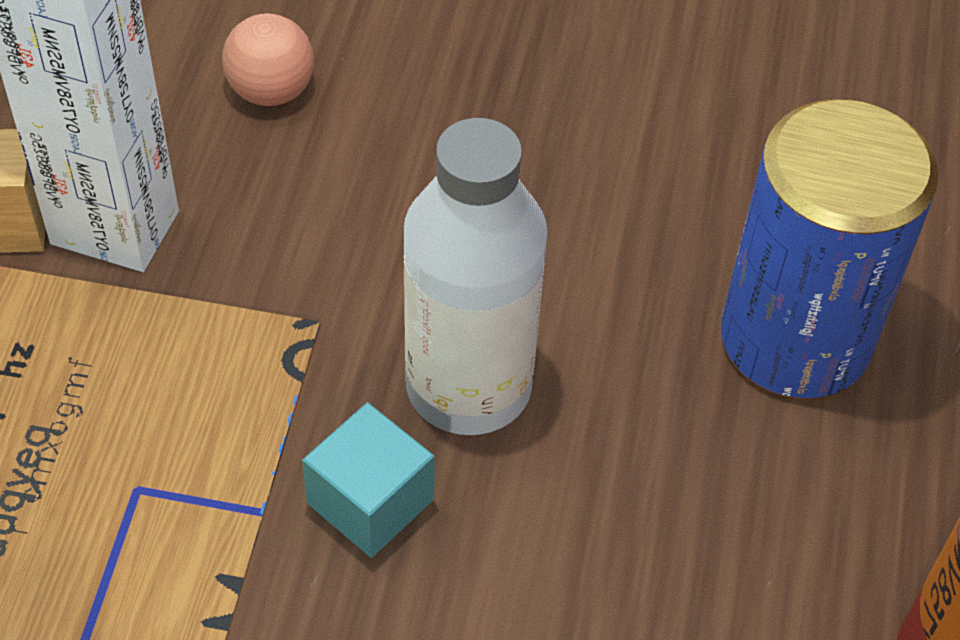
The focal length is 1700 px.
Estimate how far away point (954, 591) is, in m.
0.588
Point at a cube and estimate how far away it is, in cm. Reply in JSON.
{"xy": [369, 479], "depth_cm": 65.5}
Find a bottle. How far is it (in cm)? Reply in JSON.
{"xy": [473, 283], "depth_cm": 62.4}
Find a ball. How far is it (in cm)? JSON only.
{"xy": [268, 59], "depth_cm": 77.9}
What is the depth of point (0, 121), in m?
0.802
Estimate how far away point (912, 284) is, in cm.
76.2
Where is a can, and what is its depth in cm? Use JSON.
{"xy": [825, 246], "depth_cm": 63.7}
